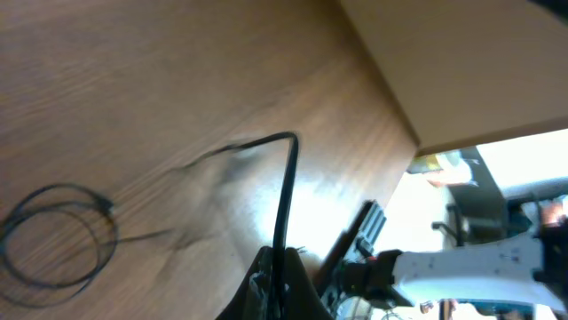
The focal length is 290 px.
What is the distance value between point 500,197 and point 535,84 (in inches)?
91.91

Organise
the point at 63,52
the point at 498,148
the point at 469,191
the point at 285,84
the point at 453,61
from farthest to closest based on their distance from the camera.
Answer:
the point at 469,191 → the point at 498,148 → the point at 453,61 → the point at 285,84 → the point at 63,52

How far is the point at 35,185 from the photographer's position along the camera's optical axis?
13.20 inches

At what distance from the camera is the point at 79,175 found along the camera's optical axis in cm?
36.2

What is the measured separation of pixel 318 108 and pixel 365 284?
1.225ft

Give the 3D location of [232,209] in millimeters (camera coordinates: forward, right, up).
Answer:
(477, -87, -80)

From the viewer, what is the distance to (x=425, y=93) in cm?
82.3

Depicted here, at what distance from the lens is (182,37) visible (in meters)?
0.490

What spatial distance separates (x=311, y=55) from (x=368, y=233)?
43.1 centimetres

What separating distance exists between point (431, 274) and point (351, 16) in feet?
2.336

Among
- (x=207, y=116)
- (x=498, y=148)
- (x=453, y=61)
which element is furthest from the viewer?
(x=498, y=148)

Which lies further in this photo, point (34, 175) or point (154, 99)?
point (154, 99)

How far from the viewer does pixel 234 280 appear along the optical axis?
0.455 m

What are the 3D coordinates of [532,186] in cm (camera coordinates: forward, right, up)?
(229.4, 199.1, -20.5)

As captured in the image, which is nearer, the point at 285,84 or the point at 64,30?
the point at 64,30

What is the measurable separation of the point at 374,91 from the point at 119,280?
2.412 ft

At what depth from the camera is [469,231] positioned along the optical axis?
277.8 cm

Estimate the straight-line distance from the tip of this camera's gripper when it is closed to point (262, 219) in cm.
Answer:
42.1

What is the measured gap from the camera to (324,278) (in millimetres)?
562

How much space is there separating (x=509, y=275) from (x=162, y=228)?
430 millimetres

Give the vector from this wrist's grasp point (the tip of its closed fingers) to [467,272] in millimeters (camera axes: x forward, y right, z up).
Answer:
(258, 227, -104)

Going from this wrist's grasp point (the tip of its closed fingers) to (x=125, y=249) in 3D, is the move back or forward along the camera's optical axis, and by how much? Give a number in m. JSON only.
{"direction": "forward", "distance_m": 0.280}

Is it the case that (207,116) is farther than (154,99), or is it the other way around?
(207,116)

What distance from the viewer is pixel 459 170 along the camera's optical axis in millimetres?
2412

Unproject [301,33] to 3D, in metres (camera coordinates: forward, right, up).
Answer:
(0.680, 0.039, 0.301)

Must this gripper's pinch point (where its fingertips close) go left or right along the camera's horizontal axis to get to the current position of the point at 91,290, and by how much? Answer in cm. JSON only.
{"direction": "left", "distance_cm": 23.2}

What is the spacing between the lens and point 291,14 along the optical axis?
67.3 cm
